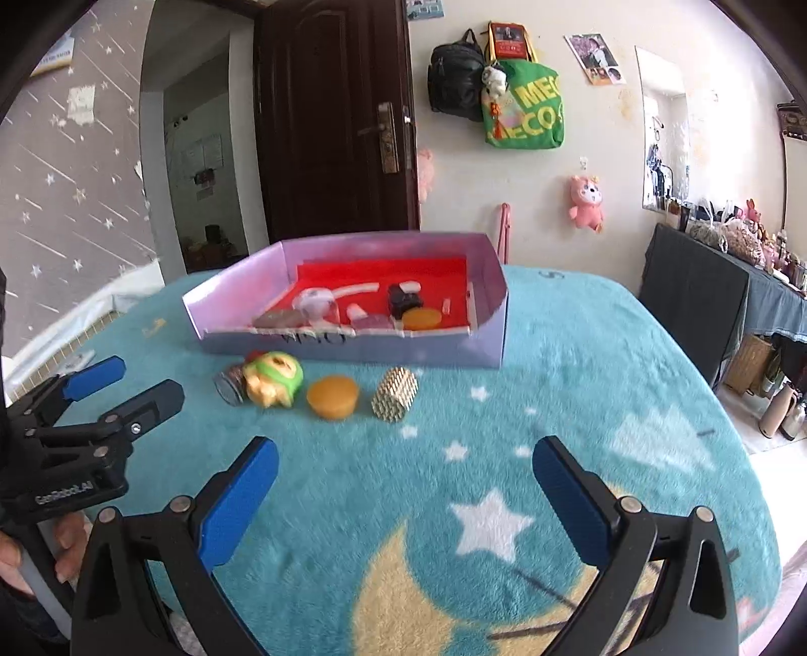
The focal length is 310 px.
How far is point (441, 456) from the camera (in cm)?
17.4
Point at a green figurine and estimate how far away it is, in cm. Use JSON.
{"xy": [273, 379], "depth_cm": 20.5}
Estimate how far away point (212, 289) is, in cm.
29.8
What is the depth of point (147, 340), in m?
0.336
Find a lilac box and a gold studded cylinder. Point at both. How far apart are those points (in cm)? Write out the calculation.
Lilac box: pixel (222, 308), depth ≈ 31.6 cm
Gold studded cylinder: pixel (396, 392), depth ≈ 19.4 cm
Offset across the image ≈ 22.2 cm
Depth offset = 31.6 - 19.4 = 12.2 cm
Straight-line distance = √(offset across the image² + depth offset²) = √(22.2² + 12.2²) = 25.3 cm
